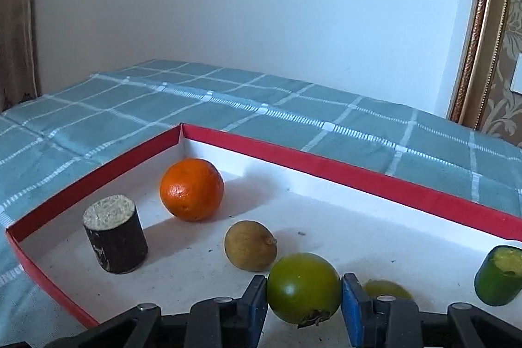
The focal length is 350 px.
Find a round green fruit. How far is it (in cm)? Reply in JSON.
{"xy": [301, 285], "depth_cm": 12.6}
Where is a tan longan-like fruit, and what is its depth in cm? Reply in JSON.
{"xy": [249, 243], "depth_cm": 19.0}
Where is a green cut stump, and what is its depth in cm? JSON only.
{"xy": [503, 274], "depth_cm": 17.9}
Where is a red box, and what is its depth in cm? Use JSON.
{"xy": [353, 171], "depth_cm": 25.7}
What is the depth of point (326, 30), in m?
0.723
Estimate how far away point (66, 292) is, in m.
0.163
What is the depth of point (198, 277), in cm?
19.2
